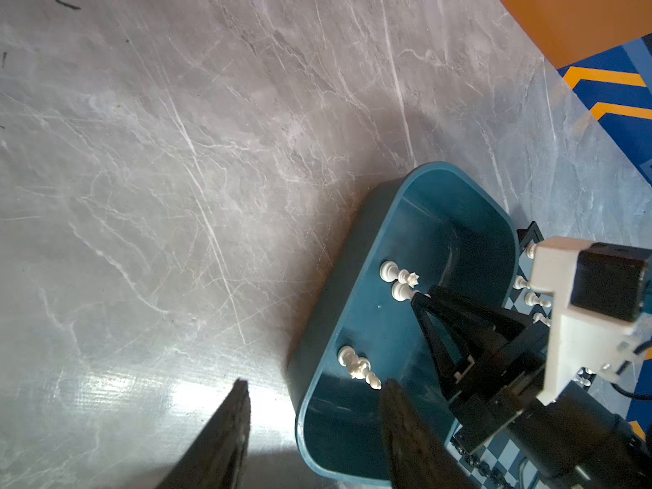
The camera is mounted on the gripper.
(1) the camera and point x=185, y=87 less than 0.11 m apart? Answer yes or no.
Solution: No.
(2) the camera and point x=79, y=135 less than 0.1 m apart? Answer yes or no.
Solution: No.
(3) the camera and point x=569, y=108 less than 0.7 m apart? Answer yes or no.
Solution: Yes.
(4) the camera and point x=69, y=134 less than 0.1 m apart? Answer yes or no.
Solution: No.
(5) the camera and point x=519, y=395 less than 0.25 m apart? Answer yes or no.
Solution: Yes.
